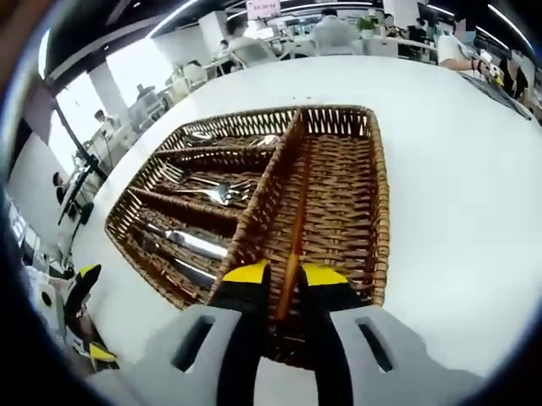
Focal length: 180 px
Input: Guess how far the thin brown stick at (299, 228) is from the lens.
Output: roughly 16.1 centimetres
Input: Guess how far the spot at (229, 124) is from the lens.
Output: roughly 28.0 centimetres
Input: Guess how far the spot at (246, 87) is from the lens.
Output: roughly 52.7 centimetres
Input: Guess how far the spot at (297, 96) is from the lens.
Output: roughly 37.0 centimetres
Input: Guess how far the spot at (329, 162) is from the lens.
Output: roughly 20.7 centimetres
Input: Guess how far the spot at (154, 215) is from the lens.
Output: roughly 22.4 centimetres
